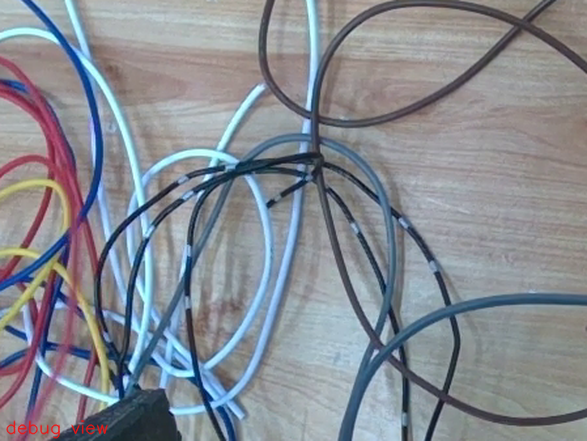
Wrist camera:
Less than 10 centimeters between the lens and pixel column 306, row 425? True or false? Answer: False.
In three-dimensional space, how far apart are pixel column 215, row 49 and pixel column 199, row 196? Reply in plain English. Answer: Best guess: 3.9 centimeters.
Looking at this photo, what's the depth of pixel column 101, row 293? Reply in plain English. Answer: It's roughly 23.9 centimeters from the lens.
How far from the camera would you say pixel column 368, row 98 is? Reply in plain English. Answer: Estimated at 21.1 centimeters.
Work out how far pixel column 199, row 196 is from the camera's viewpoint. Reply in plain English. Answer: The depth is 23.1 centimeters.
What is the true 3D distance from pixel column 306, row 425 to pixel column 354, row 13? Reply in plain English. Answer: 10.4 centimeters
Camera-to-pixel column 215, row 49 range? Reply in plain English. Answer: I'd say 23.0 centimeters.
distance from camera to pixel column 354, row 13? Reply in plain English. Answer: Close to 21.4 centimeters.
